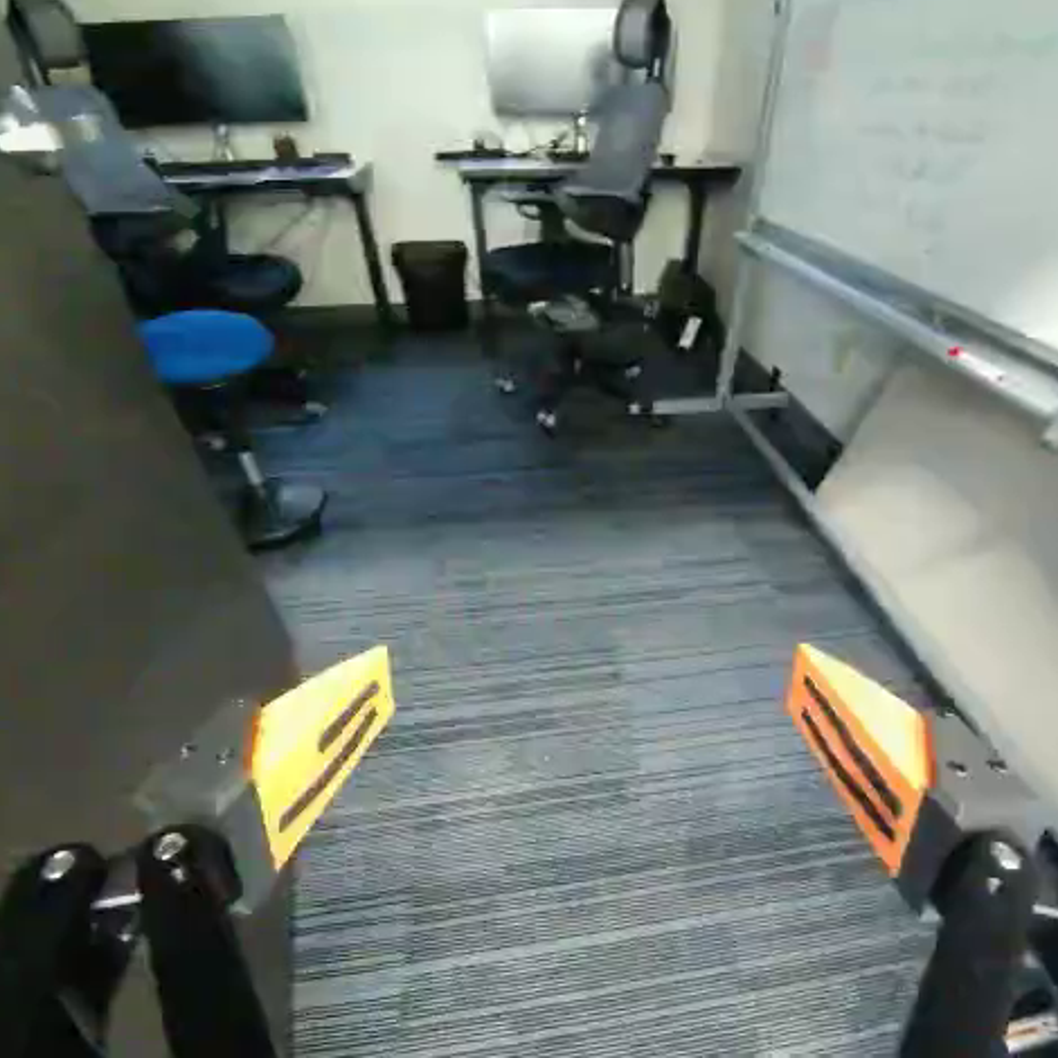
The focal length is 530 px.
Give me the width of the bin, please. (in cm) 31.4 centimetres or so.
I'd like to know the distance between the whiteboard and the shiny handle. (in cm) Roughly 129.6 centimetres.
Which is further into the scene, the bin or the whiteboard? The bin sits farther back.
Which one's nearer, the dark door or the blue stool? Pretty sure it's the dark door.
